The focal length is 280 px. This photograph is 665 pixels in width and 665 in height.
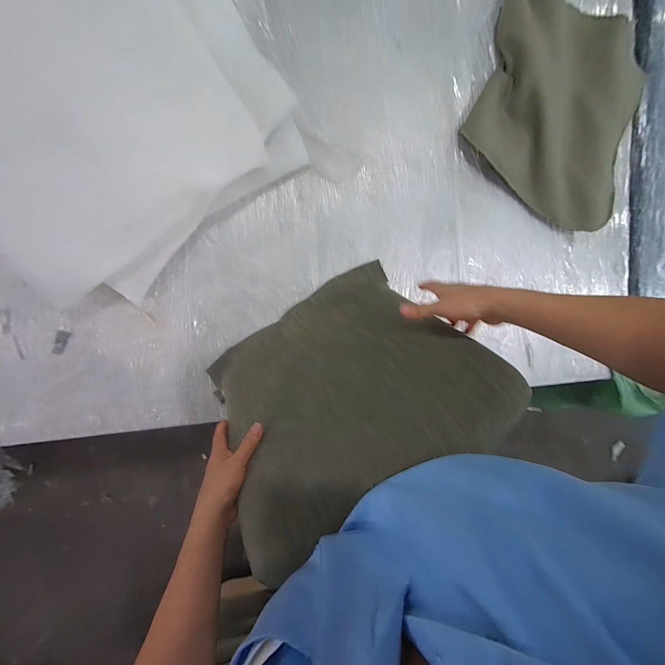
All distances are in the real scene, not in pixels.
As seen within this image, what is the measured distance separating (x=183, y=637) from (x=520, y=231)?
949 millimetres

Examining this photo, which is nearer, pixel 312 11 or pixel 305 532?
pixel 305 532

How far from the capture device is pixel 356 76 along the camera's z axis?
635 millimetres

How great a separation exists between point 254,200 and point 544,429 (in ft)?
5.693

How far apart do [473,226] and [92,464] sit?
1685mm

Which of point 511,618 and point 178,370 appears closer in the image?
point 511,618

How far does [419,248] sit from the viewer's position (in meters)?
0.677

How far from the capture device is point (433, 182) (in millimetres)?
668

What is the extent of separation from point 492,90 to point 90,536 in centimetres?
218.6

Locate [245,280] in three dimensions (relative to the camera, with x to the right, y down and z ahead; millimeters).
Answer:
(-195, -116, 629)

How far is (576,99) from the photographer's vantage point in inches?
25.63

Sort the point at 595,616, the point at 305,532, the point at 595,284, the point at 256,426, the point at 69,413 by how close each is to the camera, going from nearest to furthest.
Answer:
1. the point at 595,616
2. the point at 305,532
3. the point at 256,426
4. the point at 69,413
5. the point at 595,284

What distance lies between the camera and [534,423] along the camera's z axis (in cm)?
150.5

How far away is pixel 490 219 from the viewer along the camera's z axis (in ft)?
2.260

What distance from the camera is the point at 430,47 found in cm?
64.4

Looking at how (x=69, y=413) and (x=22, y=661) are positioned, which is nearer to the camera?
(x=69, y=413)

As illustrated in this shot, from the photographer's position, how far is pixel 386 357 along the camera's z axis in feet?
1.545

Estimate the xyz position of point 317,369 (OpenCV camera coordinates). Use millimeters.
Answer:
(-27, 68, 513)

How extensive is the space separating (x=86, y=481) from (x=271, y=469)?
136.4 centimetres

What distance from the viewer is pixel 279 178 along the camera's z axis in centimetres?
62.0

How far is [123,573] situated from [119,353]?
1.411m

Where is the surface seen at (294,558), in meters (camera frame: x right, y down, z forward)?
(-0.044, 0.259, 0.322)

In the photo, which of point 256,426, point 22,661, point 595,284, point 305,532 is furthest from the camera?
point 22,661
